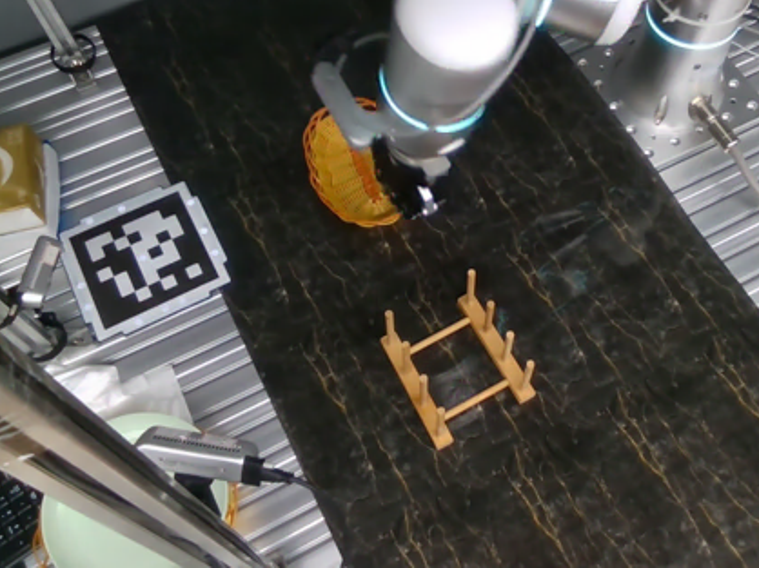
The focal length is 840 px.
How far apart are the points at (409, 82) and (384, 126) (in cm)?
11.6
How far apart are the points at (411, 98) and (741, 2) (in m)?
0.519
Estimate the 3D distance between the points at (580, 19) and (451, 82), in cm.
14.6
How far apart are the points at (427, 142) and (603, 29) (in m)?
0.187
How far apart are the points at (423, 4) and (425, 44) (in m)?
0.035
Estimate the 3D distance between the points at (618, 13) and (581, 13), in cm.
3.1
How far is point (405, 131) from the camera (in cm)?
76.6
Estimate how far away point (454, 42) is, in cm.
60.8
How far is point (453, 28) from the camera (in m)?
0.598
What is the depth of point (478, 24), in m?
0.599
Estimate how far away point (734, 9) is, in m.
1.023
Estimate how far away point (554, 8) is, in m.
0.724
